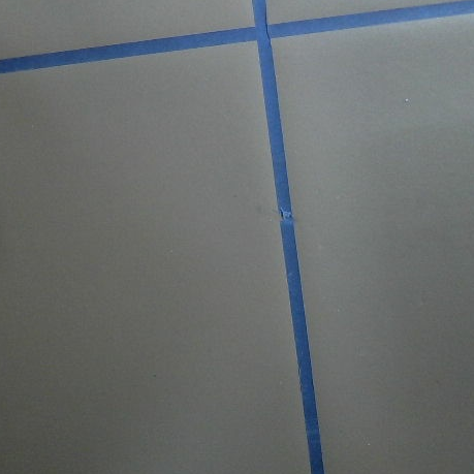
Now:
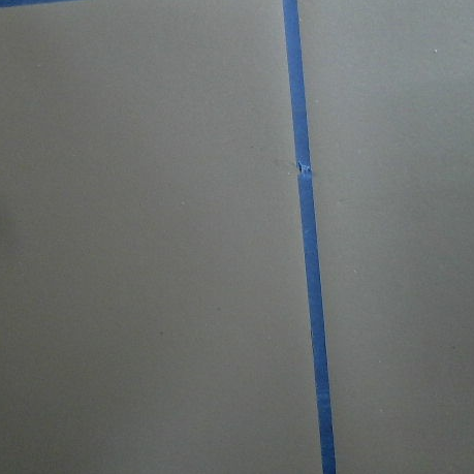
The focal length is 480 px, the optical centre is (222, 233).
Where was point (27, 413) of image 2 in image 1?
[29, 456]
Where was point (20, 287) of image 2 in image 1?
[19, 335]
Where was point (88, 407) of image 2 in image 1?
[87, 448]
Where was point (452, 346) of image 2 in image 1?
[435, 379]
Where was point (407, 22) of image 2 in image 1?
[378, 74]
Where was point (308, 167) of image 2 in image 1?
[289, 213]
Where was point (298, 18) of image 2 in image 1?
[275, 74]
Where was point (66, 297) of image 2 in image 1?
[63, 344]
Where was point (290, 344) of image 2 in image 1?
[279, 382]
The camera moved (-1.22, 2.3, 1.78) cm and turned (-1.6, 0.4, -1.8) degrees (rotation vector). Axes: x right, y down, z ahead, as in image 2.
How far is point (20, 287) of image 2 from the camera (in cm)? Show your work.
In image 1: (19, 335)
Lens distortion: small
Corrected for the turn = (19, 335) rotated by (1.6, -0.4, 1.8) degrees = (13, 315)
Disparity in y = 315 - 287 = 28 px
Pixels from centre = 315 - 233 = 82 px
Depth = (focal length * move down - pixels from centre * move ahead) / disparity = (480 * 2.3 - 82 * 1.78) / 28 = (1104 - 145.96) / 28 = 958.04 / 28 = 34.2 cm
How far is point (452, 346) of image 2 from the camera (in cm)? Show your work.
In image 1: (435, 379)
Lens distortion: small
Corrected for the turn = (435, 379) rotated by (1.6, -0.4, 1.8) degrees = (425, 371)
Disparity in x = 425 - 452 = -27 px
Pixels from centre = 425 - 222 = 203 px
Depth = (focal length * move right - pixels from centre * move ahead) / disparity = (480 * (-1.22) - 203 * 1.78) / (-27) = (-585.6 - 361.34) / (-27) = -946.94 / (-27) = 35.1 cm
